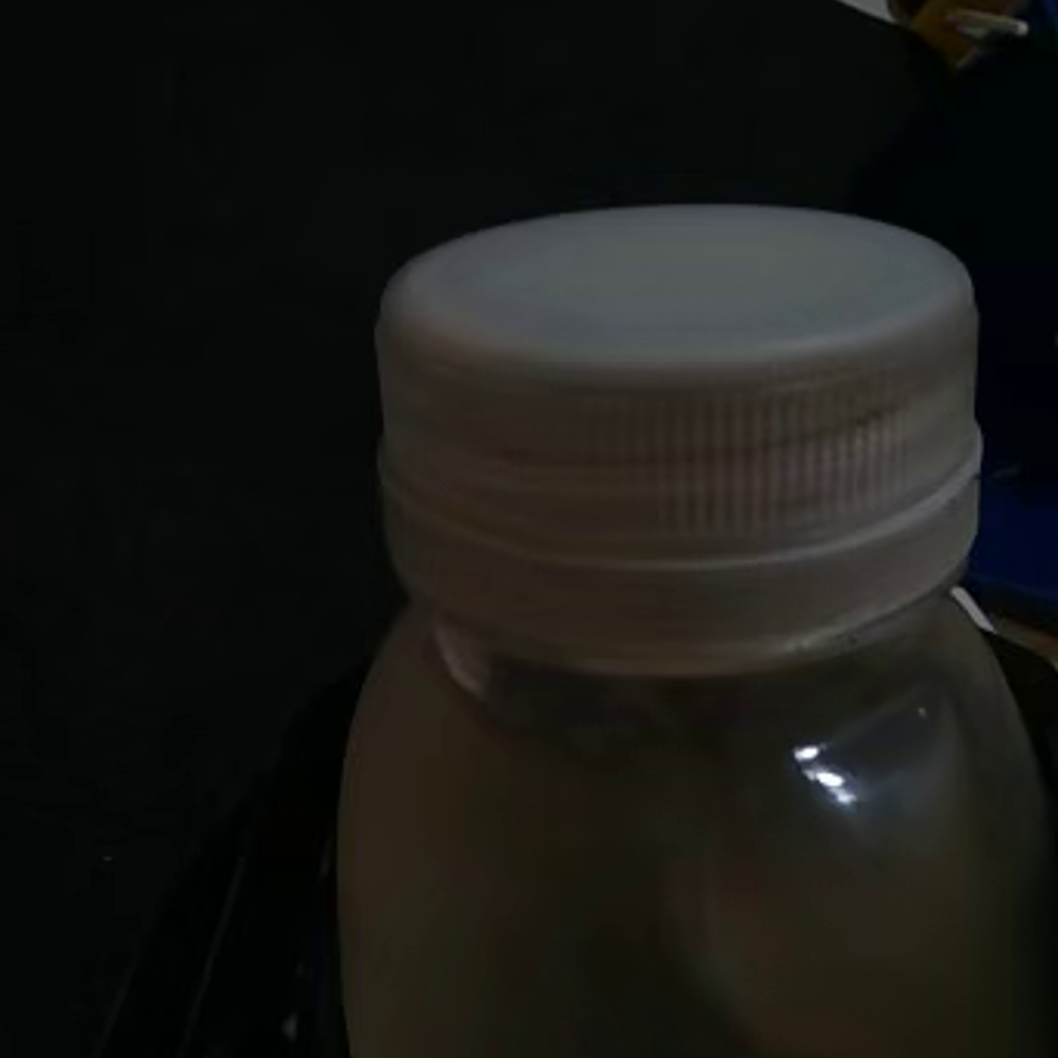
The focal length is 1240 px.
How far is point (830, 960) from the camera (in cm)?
6.5
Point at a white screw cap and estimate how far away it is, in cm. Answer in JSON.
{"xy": [675, 428], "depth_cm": 6.2}
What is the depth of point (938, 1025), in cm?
6.7
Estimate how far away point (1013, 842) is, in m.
0.071
